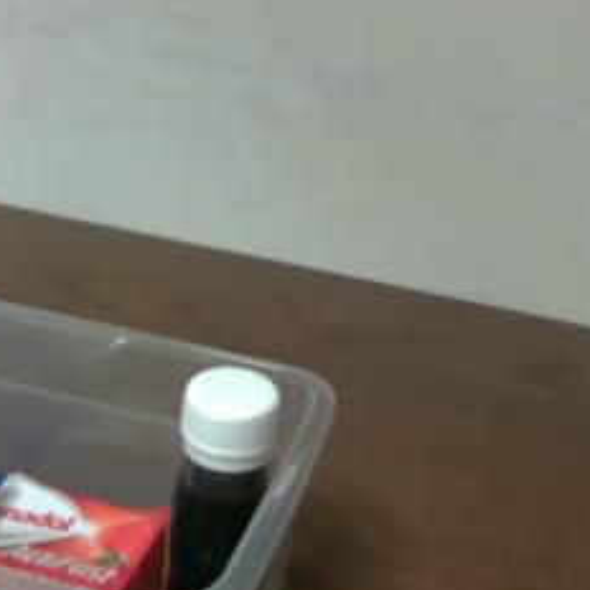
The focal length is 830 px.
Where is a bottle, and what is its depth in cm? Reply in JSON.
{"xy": [230, 403], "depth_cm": 25.0}
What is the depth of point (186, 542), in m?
0.27
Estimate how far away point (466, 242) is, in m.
0.61
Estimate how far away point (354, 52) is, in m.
0.56
